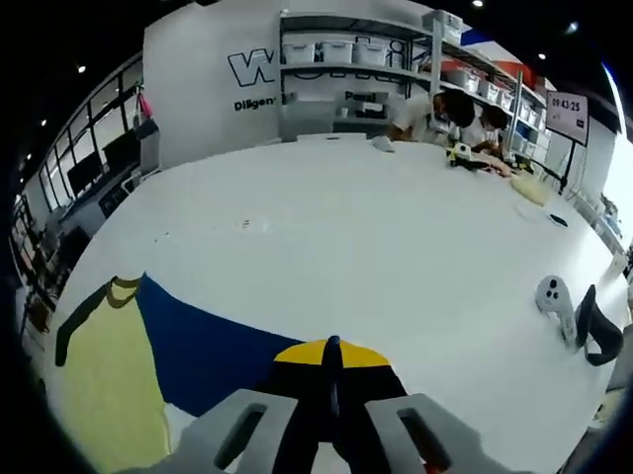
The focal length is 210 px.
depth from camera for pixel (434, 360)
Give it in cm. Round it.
About 18 cm.

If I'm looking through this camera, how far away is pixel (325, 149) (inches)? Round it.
I'd say 28 in.

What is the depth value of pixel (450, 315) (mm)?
Its depth is about 224 mm.

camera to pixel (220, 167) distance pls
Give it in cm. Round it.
64 cm or so.

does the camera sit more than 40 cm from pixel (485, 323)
nope

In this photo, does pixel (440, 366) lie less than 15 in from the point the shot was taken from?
yep

